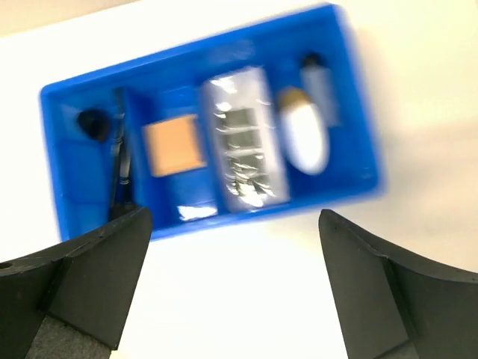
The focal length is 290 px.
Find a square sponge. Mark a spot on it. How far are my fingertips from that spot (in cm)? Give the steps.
Where the fingertips would meet: pixel (234, 215), depth ≈ 14.9 cm
Square sponge: pixel (173, 144), depth ≈ 36.0 cm
Forward = object depth - fingertip depth = 36.0 - 14.9 = 21.1 cm
Right of the fingertips ≈ -8.3 cm
Down from the fingertips ≈ -5.9 cm
Total distance = √(forward² + right² + down²) = √(21.1² + (-8.3)² + (-5.9)²) = 23.4 cm
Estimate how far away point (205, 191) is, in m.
0.379
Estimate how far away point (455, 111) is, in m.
0.346
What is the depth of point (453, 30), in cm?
35.1
